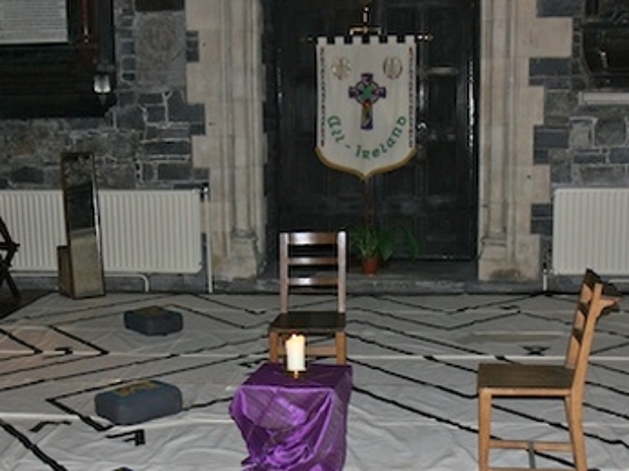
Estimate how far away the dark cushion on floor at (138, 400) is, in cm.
415.2
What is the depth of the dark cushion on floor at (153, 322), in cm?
568.8
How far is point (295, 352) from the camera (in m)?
3.404
